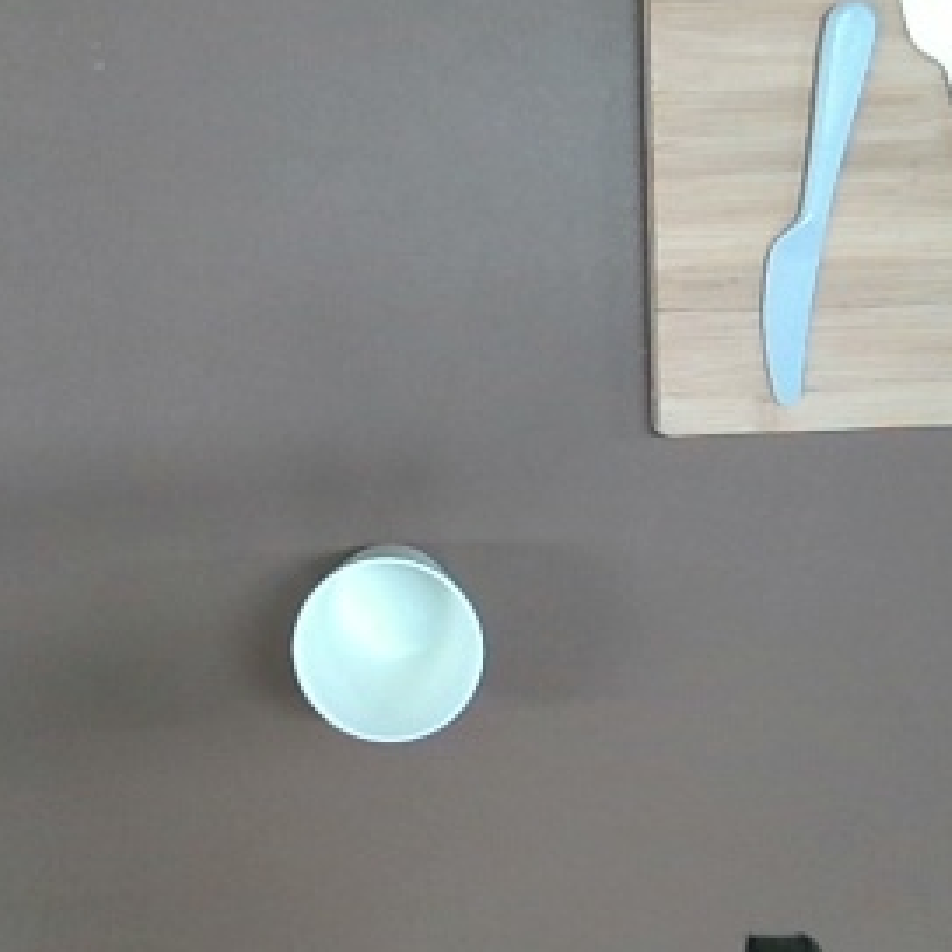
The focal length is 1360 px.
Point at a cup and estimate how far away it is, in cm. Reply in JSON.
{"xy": [383, 628], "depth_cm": 60.1}
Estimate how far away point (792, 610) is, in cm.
62.9
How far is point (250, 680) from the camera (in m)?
0.629
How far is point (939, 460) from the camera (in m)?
0.620
